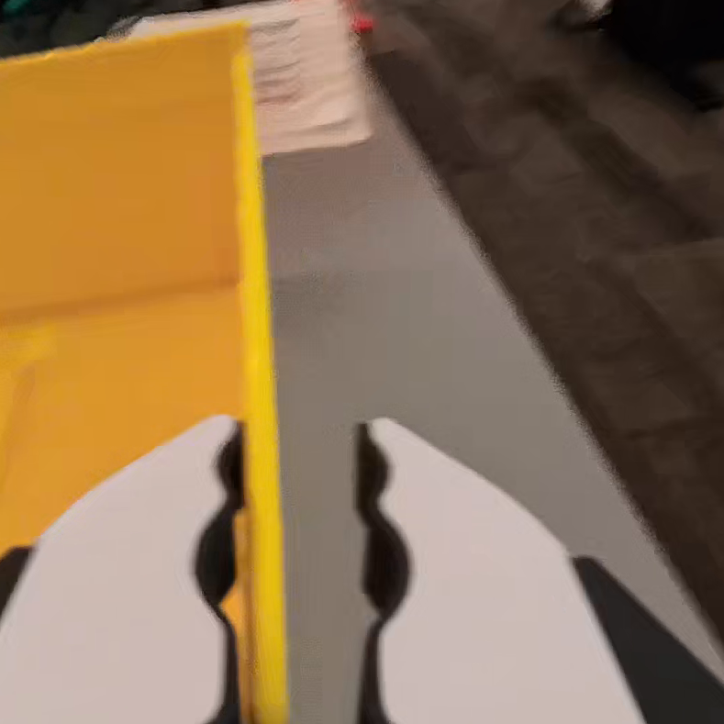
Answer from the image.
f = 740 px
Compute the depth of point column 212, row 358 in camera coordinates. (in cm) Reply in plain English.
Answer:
About 30 centimetres from the camera.
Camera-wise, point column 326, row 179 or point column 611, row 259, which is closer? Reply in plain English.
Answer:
Point column 326, row 179 is the nearer one.
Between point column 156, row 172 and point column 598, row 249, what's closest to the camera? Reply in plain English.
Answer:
Point column 156, row 172 is nearer.
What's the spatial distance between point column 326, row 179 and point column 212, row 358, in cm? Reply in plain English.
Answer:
16 centimetres
